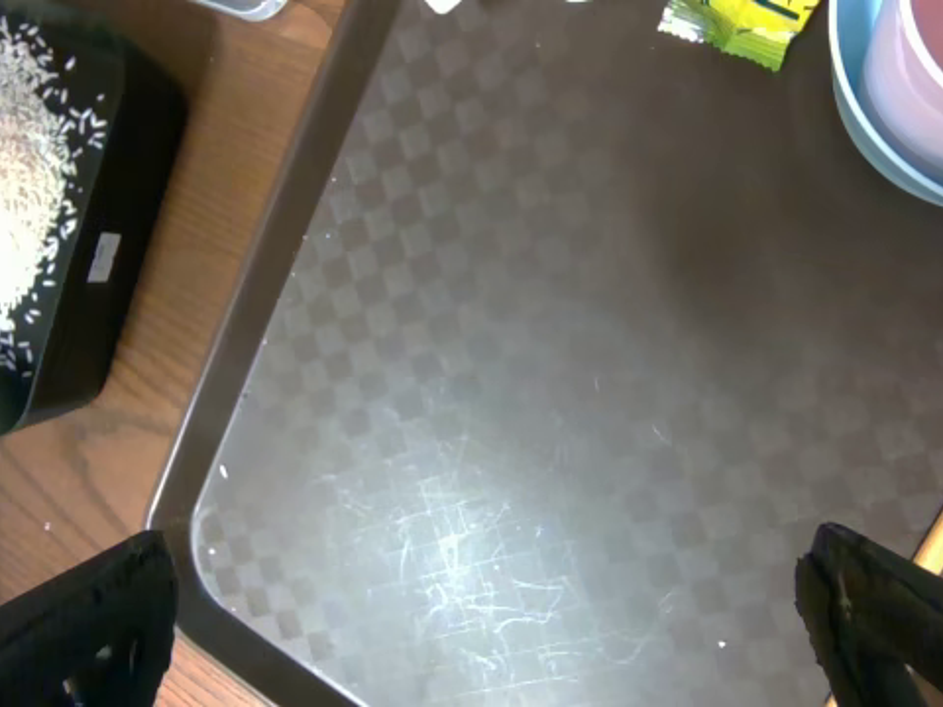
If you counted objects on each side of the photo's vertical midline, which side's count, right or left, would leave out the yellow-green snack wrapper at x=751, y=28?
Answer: left
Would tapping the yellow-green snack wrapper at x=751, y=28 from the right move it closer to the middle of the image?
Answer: yes
